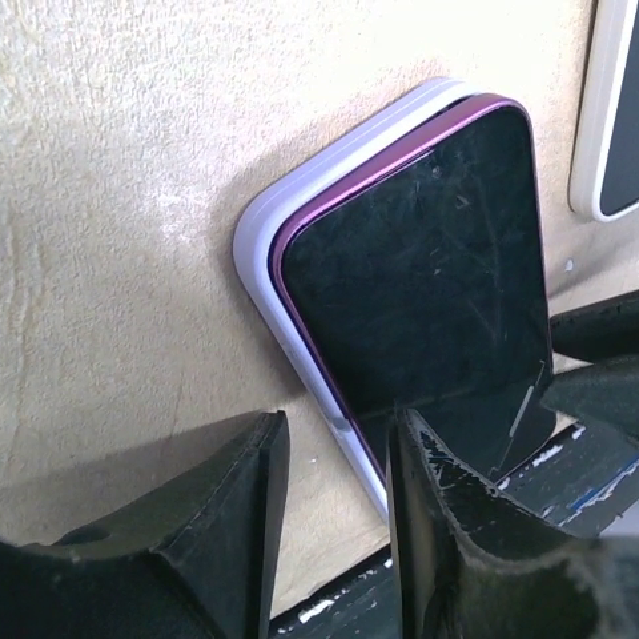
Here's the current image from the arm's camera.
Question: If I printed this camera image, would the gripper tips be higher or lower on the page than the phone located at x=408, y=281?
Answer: In the camera image, the gripper tips appear lower than the phone located at x=408, y=281.

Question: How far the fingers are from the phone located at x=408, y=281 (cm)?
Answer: Distance is 4.1 centimeters.

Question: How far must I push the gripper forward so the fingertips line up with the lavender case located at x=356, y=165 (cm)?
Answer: The lavender case located at x=356, y=165: 2.6 centimeters.

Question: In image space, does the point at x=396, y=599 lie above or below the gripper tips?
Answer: In the image, the point at x=396, y=599 is below the gripper tips.

